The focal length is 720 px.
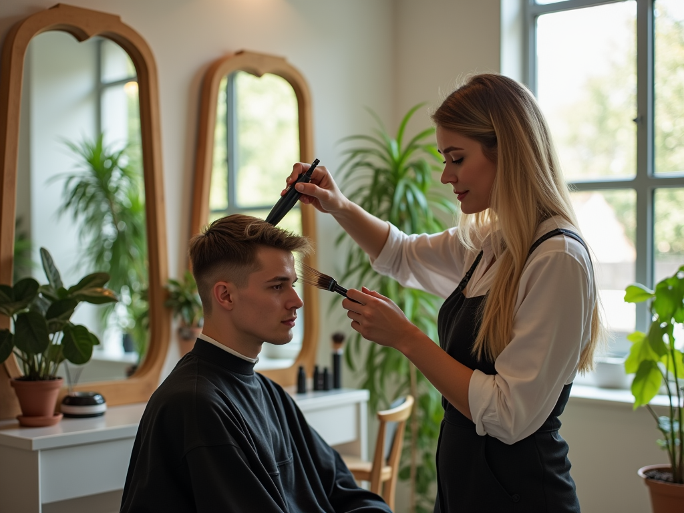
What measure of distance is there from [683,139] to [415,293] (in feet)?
4.96

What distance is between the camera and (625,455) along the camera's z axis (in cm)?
332

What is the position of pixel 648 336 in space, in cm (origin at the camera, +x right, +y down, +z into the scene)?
(119, 31, 281)

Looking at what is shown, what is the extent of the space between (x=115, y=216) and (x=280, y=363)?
1.07 meters

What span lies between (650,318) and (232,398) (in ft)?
8.24

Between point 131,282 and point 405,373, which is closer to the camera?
point 131,282

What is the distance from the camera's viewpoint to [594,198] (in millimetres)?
3799

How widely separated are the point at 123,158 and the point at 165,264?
47 centimetres

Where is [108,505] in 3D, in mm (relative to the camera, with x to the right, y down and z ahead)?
(-860, 917, 2658)

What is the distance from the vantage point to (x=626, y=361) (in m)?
2.96

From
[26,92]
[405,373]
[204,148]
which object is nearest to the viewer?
[26,92]

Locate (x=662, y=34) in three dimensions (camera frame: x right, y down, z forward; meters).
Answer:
(1.58, -1.10, 3.57)

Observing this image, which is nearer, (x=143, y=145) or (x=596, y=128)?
(x=143, y=145)

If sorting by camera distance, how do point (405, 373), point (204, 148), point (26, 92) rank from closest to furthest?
point (26, 92), point (204, 148), point (405, 373)

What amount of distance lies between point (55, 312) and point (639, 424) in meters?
2.55

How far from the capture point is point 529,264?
156cm

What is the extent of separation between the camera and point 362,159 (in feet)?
12.5

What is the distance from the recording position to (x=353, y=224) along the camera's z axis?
2.21 m

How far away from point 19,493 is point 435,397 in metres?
2.03

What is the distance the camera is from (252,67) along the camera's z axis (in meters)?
3.35

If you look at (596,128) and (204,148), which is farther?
(596,128)

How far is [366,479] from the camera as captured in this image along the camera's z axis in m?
3.10

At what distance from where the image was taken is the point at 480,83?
1.71 metres
